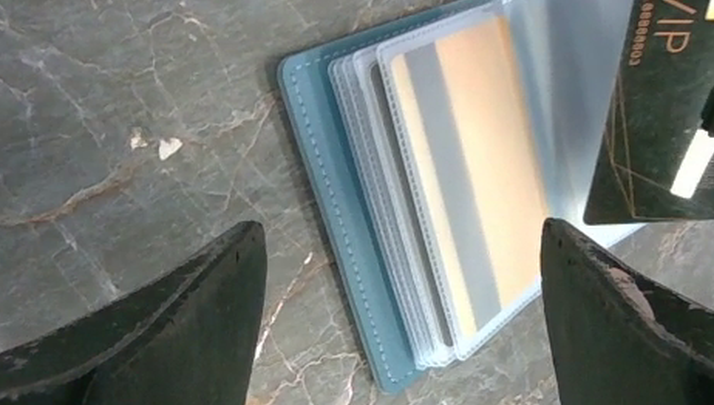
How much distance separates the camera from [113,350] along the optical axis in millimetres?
85

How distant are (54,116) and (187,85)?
0.100ft

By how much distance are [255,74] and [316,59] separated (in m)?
0.016

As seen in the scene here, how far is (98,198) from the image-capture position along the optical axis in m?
0.159

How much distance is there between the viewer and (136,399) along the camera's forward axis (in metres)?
0.082

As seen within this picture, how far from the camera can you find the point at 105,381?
0.246ft

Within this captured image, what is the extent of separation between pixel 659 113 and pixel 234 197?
12.2cm

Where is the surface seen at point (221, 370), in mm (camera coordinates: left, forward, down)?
(23, 117, 28)

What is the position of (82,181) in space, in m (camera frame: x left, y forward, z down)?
(0.062, 0.157, -0.005)

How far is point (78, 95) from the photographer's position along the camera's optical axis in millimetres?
154

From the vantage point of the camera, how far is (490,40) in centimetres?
19.4

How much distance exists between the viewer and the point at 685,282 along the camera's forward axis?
288 millimetres

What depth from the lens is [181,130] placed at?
0.166 m

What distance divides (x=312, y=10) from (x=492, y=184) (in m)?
0.073

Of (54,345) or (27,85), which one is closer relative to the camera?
(54,345)

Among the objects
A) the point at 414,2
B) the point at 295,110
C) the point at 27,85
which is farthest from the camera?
the point at 414,2

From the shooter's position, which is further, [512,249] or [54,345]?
[512,249]

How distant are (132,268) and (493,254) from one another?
0.101m

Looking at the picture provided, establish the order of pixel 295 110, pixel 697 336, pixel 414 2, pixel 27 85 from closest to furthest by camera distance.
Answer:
pixel 697 336 → pixel 27 85 → pixel 295 110 → pixel 414 2

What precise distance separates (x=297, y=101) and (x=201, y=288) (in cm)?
7.9

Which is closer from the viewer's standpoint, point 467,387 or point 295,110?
point 295,110

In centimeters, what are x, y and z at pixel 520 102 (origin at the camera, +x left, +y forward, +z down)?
(-5.1, 20.3, -3.1)

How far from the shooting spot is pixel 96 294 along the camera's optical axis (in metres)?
0.161
